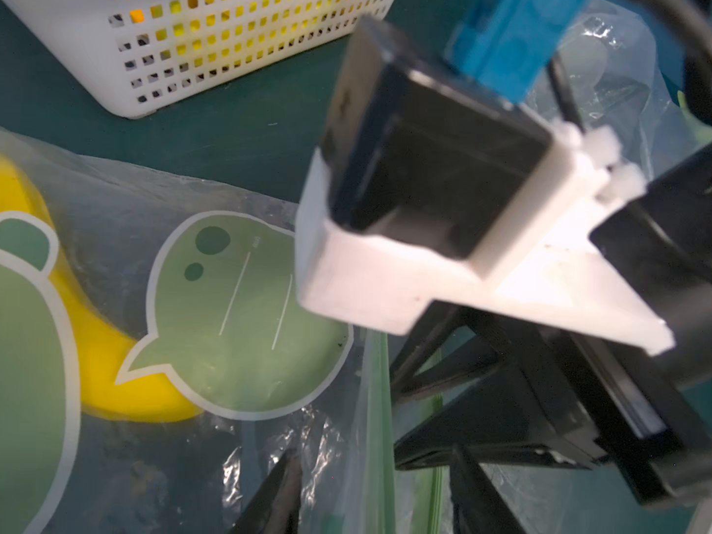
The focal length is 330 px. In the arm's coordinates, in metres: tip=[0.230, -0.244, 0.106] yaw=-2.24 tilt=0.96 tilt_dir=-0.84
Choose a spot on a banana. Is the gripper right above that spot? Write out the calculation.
Banana: at (99, 353)
Going straight down, the gripper lands at: (337, 435)
Error right in the image ≈ -0.107 m
Error up in the image ≈ 0.030 m
Image right, in the arm's axes = (cos(yaw), sin(yaw)) = (cos(-2.24), sin(-2.24)) = (-0.620, -0.784)
Image up, in the arm's axes = (-sin(yaw), cos(yaw)) = (0.784, -0.620)
Move = error right × image right + error up × image up = -0.107 × (-0.620, -0.784) + 0.030 × (0.784, -0.620) = (0.090, 0.065) m
Goal = tip + move = (0.230, -0.244) + (0.090, 0.065) = (0.320, -0.179) m
Distance to move = √(0.090² + 0.065²) = 0.111 m
Lined up (within 0.02 m)? 0.111 ≥ 0.02, so no
